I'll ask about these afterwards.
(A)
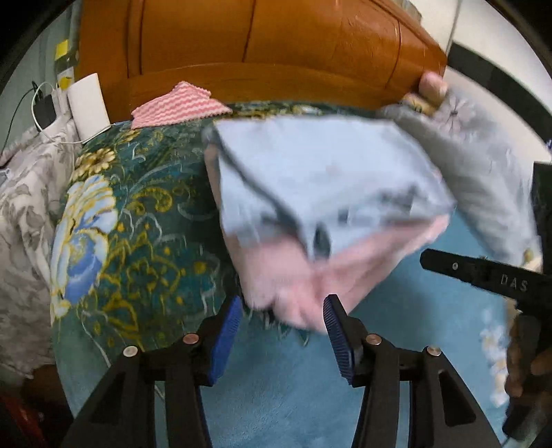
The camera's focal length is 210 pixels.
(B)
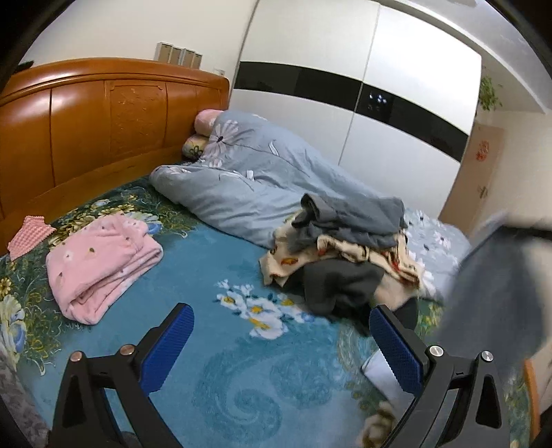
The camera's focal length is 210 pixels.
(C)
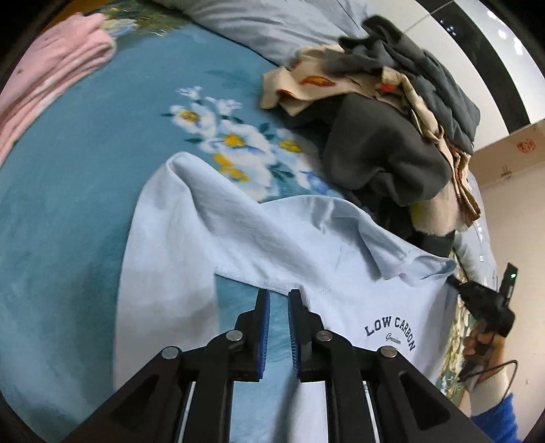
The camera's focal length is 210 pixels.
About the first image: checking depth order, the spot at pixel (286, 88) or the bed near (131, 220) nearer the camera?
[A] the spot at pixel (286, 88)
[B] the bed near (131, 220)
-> [B] the bed near (131, 220)
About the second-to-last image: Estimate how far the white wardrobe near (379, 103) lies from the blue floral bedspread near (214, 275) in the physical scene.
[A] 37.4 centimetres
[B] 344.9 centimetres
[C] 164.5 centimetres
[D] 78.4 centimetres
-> [C] 164.5 centimetres
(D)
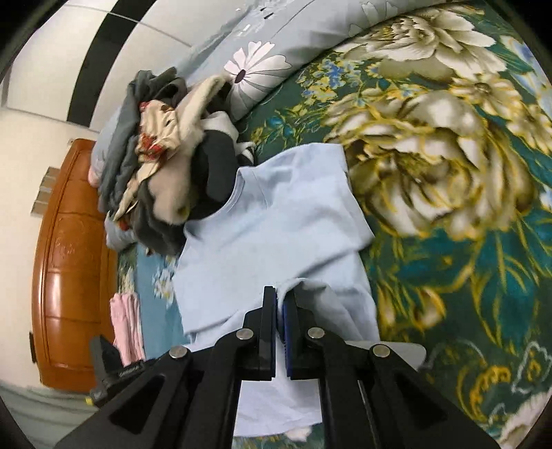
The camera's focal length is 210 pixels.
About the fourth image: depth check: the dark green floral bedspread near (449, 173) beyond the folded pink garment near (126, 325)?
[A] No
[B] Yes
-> [A] No
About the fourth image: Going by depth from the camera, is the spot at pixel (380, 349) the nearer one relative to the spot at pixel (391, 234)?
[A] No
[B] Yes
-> [B] Yes
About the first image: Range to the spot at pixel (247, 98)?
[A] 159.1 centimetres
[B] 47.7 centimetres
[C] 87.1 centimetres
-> [B] 47.7 centimetres
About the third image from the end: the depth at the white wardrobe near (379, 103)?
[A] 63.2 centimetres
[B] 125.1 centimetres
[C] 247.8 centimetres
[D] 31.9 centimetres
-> [B] 125.1 centimetres
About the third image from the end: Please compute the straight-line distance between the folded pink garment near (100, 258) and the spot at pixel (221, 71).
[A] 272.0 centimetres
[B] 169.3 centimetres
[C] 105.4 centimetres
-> [B] 169.3 centimetres
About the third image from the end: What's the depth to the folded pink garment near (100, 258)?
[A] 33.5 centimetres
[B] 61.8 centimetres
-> [A] 33.5 centimetres
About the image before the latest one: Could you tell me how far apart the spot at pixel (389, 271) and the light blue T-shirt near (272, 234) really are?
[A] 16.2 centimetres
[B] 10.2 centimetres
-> [A] 16.2 centimetres
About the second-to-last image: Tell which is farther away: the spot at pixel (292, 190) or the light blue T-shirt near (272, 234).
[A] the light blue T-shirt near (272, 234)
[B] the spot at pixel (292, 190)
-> [B] the spot at pixel (292, 190)
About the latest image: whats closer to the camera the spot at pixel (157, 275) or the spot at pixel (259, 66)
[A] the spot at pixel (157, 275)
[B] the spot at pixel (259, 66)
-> [B] the spot at pixel (259, 66)
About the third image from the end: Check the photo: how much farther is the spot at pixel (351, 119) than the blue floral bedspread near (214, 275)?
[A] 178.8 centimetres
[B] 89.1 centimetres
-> [B] 89.1 centimetres
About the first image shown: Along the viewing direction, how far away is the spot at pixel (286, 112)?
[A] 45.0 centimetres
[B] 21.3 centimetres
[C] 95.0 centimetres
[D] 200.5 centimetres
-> [A] 45.0 centimetres
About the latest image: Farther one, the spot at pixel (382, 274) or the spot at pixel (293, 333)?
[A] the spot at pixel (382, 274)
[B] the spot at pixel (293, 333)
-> [A] the spot at pixel (382, 274)
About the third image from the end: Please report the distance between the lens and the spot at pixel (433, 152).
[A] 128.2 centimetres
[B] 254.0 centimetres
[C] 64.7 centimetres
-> [A] 128.2 centimetres
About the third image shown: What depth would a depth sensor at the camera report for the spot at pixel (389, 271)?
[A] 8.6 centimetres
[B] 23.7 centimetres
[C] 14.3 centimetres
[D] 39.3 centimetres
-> [B] 23.7 centimetres
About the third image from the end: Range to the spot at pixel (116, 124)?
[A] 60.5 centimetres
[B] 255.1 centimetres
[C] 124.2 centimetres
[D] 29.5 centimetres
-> [A] 60.5 centimetres
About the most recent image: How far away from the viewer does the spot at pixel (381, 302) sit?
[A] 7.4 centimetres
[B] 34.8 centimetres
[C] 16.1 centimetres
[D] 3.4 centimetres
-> [C] 16.1 centimetres
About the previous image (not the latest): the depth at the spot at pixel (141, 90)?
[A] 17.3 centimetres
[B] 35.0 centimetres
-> [A] 17.3 centimetres
